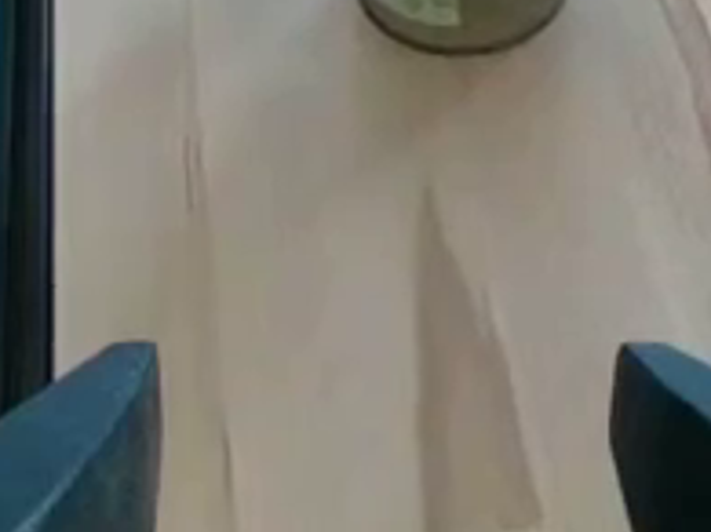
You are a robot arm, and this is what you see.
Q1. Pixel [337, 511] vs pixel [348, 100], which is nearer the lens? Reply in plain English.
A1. Closer: pixel [337, 511]

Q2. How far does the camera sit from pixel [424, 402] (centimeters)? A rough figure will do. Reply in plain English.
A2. Close to 34cm.

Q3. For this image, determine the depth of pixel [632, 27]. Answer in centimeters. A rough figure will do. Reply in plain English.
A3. It's roughly 41cm from the lens.

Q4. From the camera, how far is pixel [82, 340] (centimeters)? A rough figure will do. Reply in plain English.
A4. It's 36cm away.

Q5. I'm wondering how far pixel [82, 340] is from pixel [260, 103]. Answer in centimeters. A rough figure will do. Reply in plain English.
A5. Estimated: 10cm.

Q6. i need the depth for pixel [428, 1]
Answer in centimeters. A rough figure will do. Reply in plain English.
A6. About 39cm from the camera.

